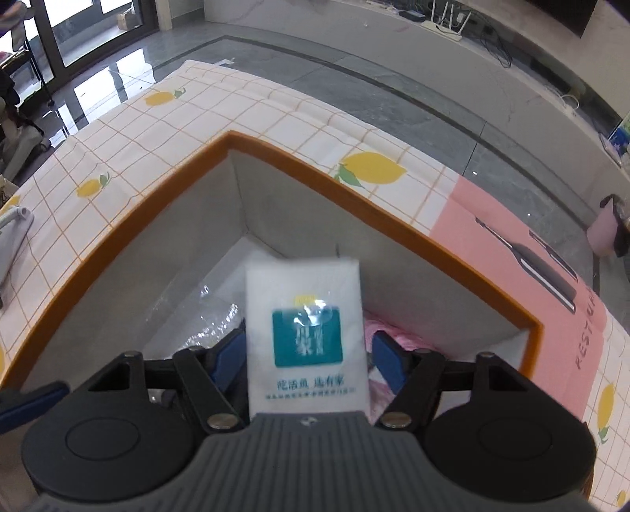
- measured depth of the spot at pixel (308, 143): 303 millimetres
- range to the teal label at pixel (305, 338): 127 millimetres
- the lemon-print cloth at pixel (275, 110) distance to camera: 326 millimetres
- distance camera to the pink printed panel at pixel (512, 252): 264 millimetres
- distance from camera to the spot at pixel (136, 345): 186 millimetres
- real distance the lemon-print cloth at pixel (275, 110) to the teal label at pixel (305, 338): 300 millimetres
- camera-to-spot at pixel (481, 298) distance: 134 millimetres
